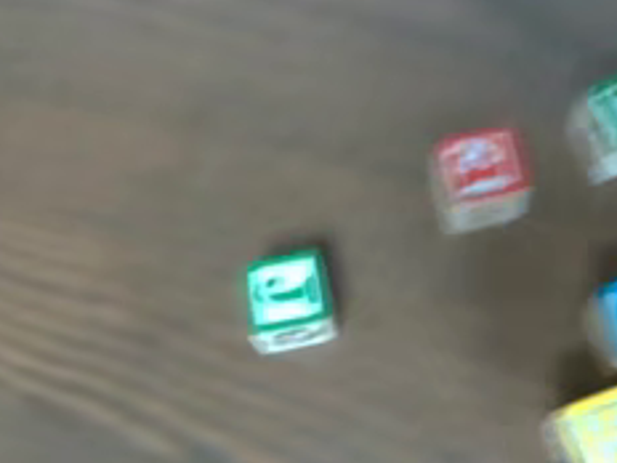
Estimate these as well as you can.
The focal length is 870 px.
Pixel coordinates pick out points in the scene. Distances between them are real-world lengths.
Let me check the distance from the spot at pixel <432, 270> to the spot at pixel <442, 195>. Taking depth into account, the spot at pixel <432, 270> and the spot at pixel <442, 195> are 3.4 cm apart.
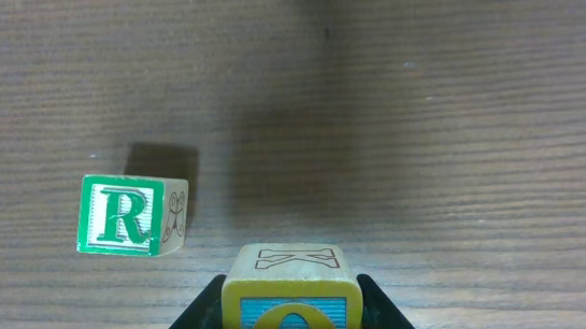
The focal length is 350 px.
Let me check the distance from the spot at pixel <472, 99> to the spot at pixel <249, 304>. Taking depth into account, the spot at pixel <472, 99> and the spot at pixel <249, 304> are 13.4 cm apart.
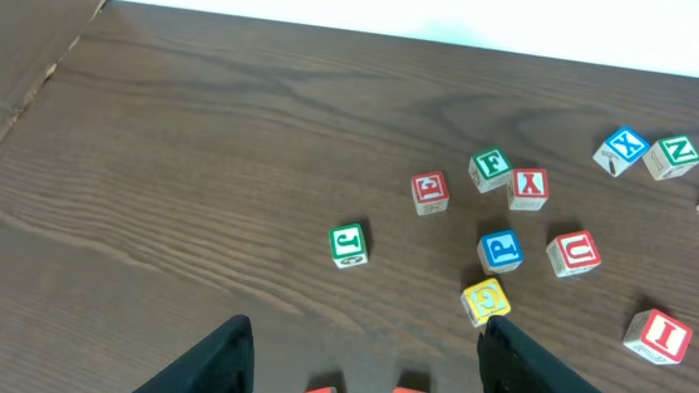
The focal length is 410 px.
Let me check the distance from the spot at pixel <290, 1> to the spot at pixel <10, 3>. Taking depth into account, the spot at pixel <290, 1> and the spot at pixel <10, 3> are 34.1 cm apart.
